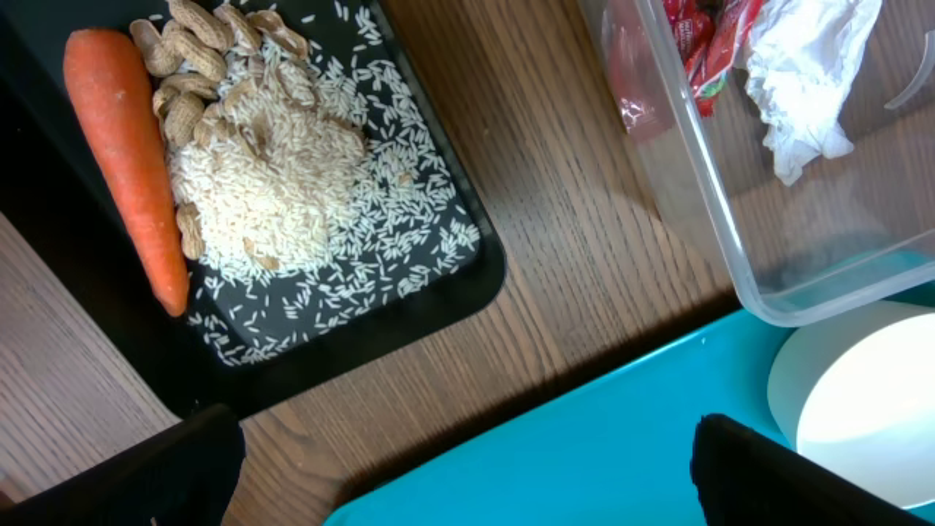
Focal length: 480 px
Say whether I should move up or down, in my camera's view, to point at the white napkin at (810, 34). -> Up
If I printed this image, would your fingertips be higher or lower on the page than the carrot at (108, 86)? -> Lower
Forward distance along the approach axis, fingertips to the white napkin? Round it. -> 6 inches
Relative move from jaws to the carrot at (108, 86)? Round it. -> 6 inches to the left / 2 inches up / 6 inches forward
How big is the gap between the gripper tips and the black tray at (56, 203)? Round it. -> 10 inches
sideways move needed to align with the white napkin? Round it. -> 6 inches to the right
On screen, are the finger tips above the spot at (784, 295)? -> No
